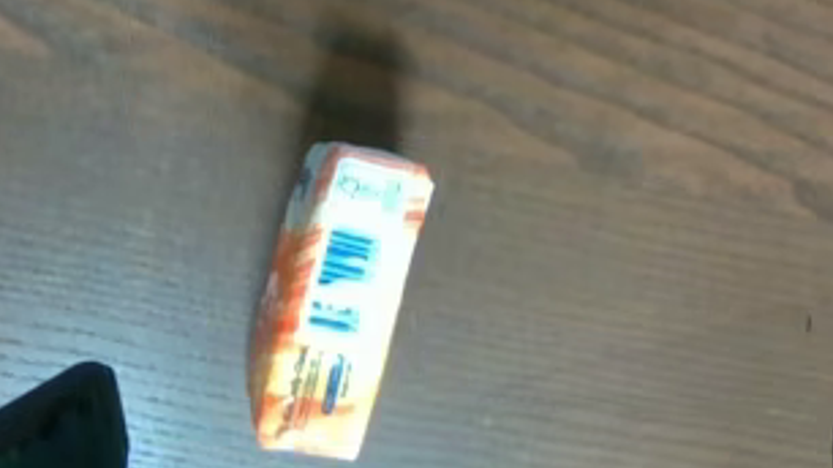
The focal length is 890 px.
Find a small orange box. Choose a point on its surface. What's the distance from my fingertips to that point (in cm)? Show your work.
Where the fingertips would meet: at (467, 417), depth ≈ 9.5 cm
Small orange box: at (363, 194), depth ≈ 21.7 cm
Forward = object depth - fingertip depth = 21.7 - 9.5 = 12.2 cm
Right of the fingertips ≈ -2.7 cm
Down from the fingertips ≈ -1.2 cm
Distance = √(forward² + right² + down²) = √(12.2² + (-2.7)² + (-1.2)²) = 12.6 cm
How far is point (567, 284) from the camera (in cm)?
28.4
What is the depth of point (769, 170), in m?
0.305
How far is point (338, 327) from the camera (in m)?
0.214
